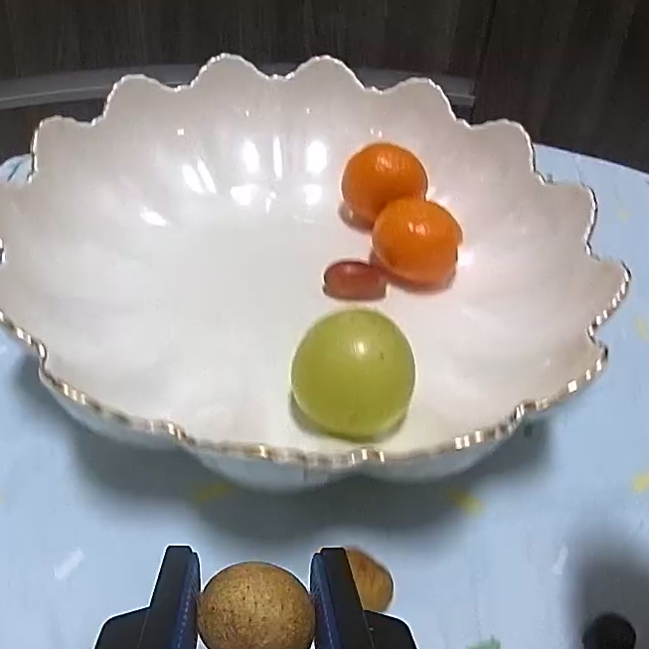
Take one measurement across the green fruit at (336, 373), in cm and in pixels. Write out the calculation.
Physical span ≈ 4.6 cm
Endpoints: (291, 373), (414, 373)
Span in the image = 414 − 291 = 123 px
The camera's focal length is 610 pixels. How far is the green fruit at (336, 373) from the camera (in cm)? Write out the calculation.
Depth = focal length × physical span / span in the image = 610 × 4.6 / 123 = 22.8 cm
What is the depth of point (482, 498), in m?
0.234
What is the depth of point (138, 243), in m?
0.305
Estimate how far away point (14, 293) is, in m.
0.220
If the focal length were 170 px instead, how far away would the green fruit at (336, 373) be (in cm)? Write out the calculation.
Depth = focal length × physical span / span in the image = 170 × 4.6 / 123 = 6.4 cm
